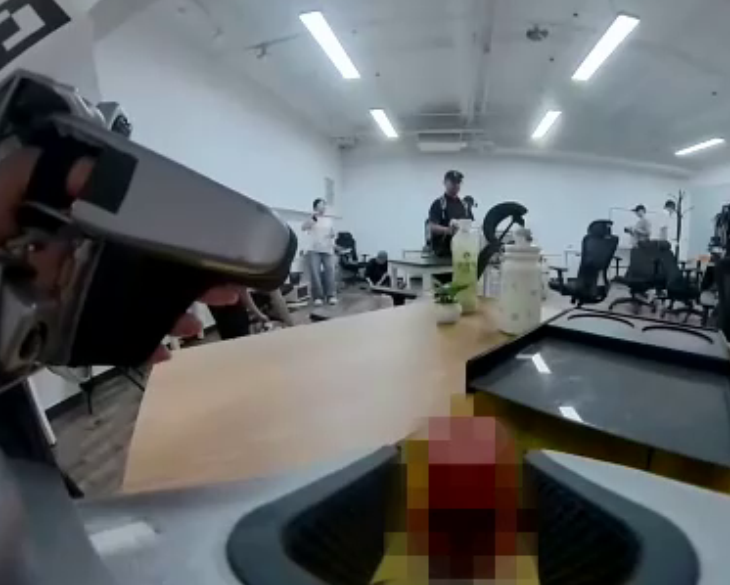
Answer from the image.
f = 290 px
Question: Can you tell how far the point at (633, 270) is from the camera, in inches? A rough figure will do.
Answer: 109 in.

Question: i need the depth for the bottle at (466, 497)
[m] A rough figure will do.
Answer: 0.08 m.

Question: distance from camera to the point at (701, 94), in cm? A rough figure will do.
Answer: 208 cm.

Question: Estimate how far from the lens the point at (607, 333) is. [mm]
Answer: 233 mm.

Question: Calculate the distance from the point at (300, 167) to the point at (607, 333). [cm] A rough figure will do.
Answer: 553 cm.

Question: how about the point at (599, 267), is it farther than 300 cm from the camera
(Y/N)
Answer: N.

